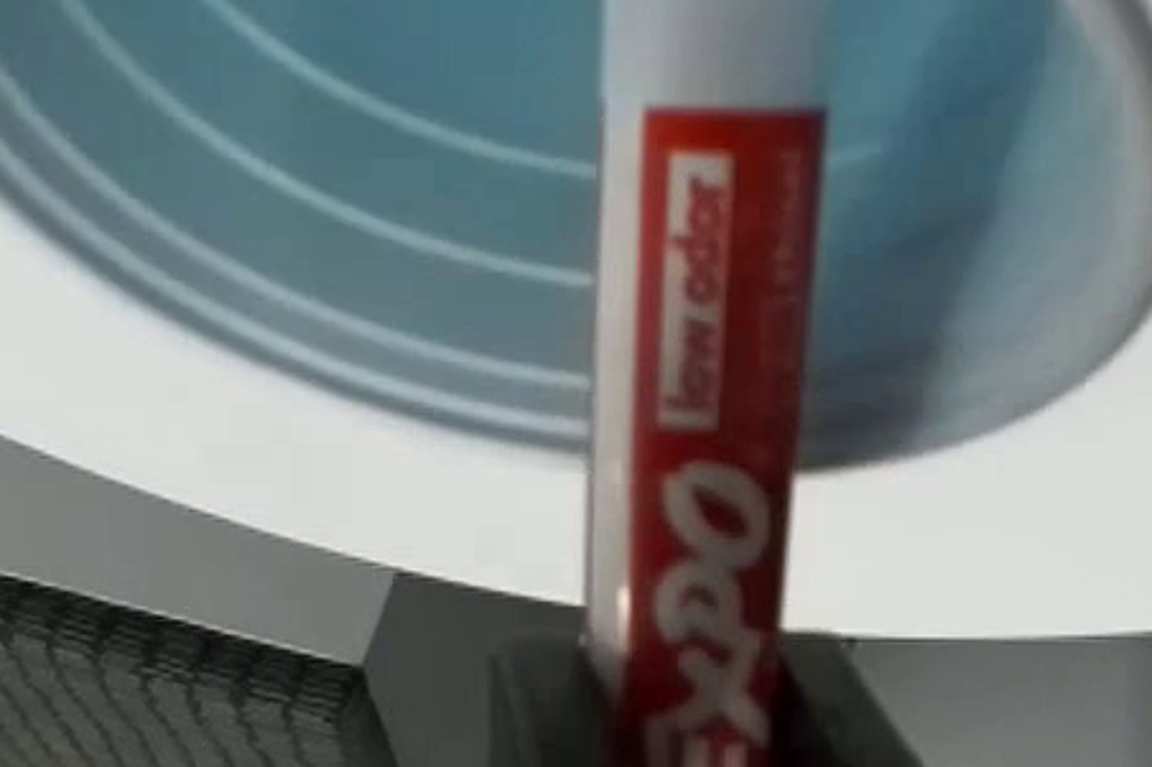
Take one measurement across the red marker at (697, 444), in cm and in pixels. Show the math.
True span ≈ 1.6 cm
Endpoints: (592, 440), (793, 449)
Span in pixels = √((793 - 592)² + (449 - 440)²) = 201 px
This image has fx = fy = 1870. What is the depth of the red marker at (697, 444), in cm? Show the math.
Depth = focal length × true span / span in pixels = 1870 × 1.6 / 201 = 14.9 cm
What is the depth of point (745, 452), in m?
0.147
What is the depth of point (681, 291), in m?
0.144
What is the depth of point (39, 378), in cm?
50.2
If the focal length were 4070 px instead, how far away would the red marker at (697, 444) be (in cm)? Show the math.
Depth = focal length × true span / span in pixels = 4070 × 1.6 / 201 = 32.4 cm
